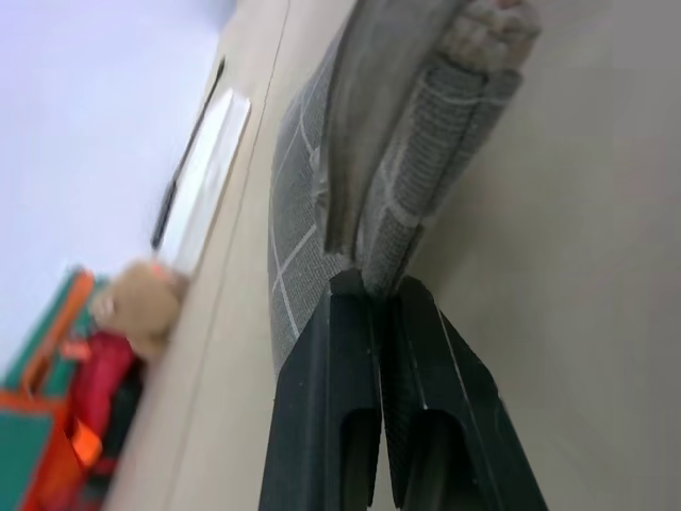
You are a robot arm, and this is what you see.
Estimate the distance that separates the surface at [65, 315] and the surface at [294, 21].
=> 36.9 cm
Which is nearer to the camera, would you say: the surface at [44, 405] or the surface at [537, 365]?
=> the surface at [537, 365]
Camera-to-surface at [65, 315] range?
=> 39.8 cm
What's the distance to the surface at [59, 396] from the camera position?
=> 37.7 cm
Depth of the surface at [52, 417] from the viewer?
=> 36.7 cm
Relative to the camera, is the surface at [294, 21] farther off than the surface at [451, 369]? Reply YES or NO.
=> YES
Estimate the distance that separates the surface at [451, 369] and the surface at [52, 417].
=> 42.2 cm
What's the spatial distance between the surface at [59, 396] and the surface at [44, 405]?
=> 1.3 cm
